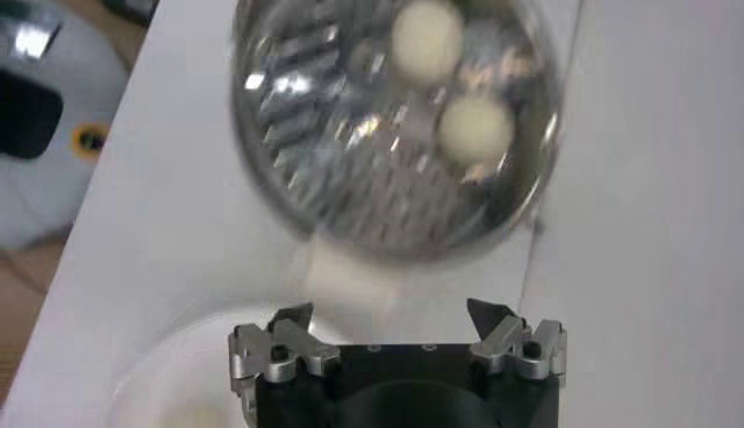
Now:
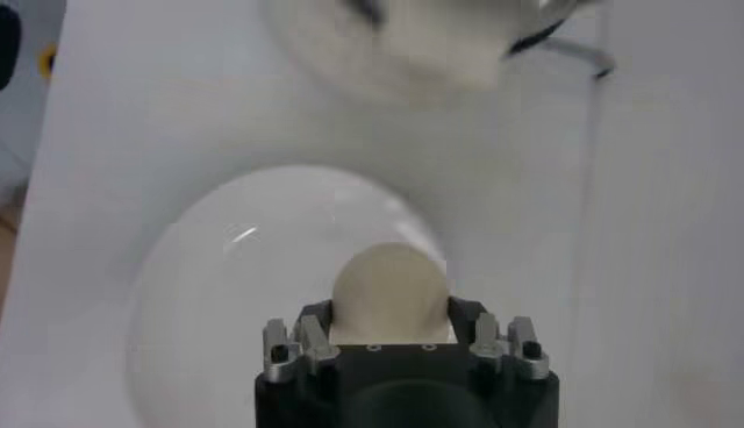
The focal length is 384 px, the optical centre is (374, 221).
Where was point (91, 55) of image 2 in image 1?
[106, 205]
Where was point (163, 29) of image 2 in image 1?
[165, 185]
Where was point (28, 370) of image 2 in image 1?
out of view
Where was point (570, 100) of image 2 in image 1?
[507, 247]
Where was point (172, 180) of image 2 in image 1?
[154, 306]
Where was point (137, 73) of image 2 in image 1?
[140, 220]
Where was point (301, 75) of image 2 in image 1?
[272, 223]
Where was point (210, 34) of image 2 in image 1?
[203, 189]
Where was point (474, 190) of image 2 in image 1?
[411, 323]
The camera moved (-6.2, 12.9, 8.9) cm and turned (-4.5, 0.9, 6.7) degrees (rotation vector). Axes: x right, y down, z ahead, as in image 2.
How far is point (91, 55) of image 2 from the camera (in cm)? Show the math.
Same point in image 1: (106, 205)
Lens distortion: small
Without the rotation = (106, 205) rotated by (4.5, -0.9, -6.7) degrees = (94, 207)
Parallax in y = 207 - 55 = 152 px
Pixels from centre = 207 - 221 = -14 px
Depth = (focal length * move down - pixels from centre * move ahead) / parallax = (384 * 12.9 - (-14) * 8.9) / 152 = (4953.6 - (-124.6)) / 152 = 5078.2 / 152 = 33.4 cm
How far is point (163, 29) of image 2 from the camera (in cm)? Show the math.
Same point in image 1: (165, 185)
Lens distortion: small
Without the rotation = (165, 185) rotated by (4.5, -0.9, -6.7) degrees = (151, 179)
Parallax in y = 179 - 29 = 150 px
Pixels from centre = 179 - 221 = -42 px
Depth = (focal length * move down - pixels from centre * move ahead) / parallax = (384 * 12.9 - (-42) * 8.9) / 150 = (4953.6 - (-373.8)) / 150 = 5327.4 / 150 = 35.5 cm
